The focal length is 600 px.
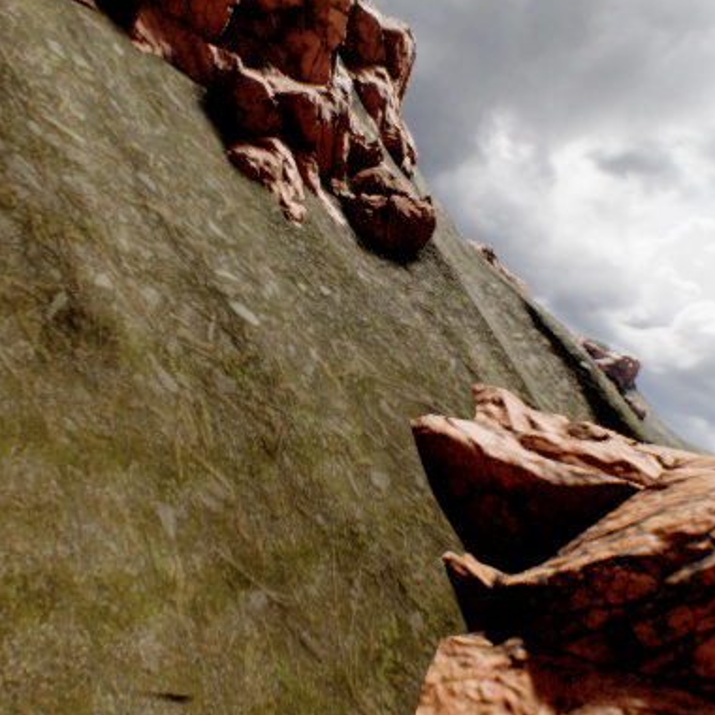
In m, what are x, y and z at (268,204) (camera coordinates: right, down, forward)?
(-5.27, -9.06, 33.99)

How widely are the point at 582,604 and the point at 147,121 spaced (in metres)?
26.6

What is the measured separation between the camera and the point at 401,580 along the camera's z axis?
71.2ft

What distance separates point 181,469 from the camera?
57.7ft

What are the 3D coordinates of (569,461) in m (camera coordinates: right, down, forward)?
(10.08, 4.78, 30.42)

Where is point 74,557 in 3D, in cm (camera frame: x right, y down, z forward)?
(-610, 420, 1322)

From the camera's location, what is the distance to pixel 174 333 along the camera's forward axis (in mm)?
20526

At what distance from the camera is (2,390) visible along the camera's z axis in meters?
13.7

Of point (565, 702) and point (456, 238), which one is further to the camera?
point (456, 238)

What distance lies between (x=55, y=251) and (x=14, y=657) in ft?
35.1

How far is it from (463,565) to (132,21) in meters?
32.4

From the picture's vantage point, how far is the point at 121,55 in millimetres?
29267

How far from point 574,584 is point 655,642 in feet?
8.64

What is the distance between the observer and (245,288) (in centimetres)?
2586

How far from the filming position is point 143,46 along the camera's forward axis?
31954 mm

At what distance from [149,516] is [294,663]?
17.8 feet

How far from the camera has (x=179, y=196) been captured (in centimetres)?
2583

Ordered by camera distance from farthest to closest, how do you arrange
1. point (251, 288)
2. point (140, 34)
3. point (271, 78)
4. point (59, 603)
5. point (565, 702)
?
point (271, 78), point (140, 34), point (251, 288), point (565, 702), point (59, 603)

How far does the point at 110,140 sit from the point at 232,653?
19.3 m

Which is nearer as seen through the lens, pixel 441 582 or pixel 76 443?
pixel 76 443

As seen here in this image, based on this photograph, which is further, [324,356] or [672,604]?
[324,356]

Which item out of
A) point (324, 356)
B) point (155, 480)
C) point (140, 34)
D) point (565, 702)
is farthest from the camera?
point (140, 34)

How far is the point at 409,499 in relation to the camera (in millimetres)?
25211
